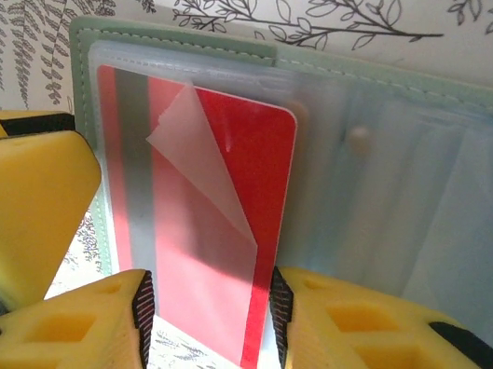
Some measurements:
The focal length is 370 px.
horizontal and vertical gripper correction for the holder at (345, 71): Right: 27 millimetres, then up: 54 millimetres.
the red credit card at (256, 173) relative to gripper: Right: 10 millimetres, then up: 30 millimetres, then forward: 3 millimetres.
